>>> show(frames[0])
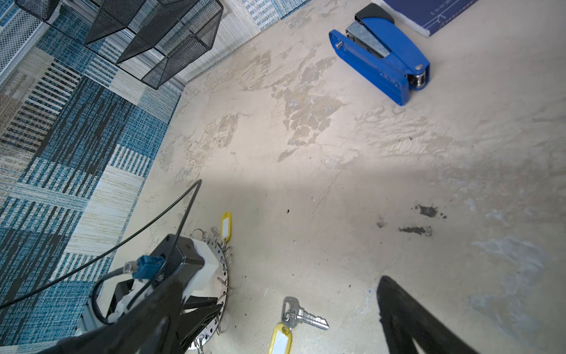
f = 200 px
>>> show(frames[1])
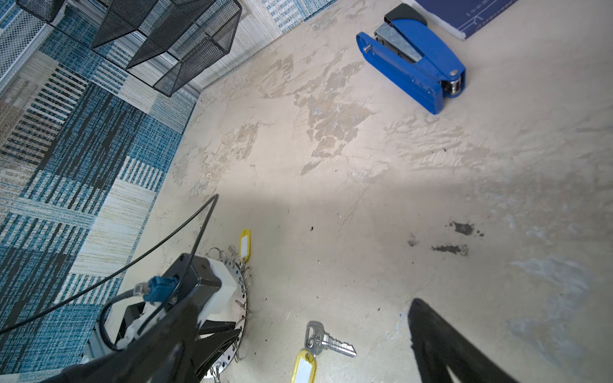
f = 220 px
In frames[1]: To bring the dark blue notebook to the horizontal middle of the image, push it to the left.
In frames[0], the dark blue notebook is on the right.
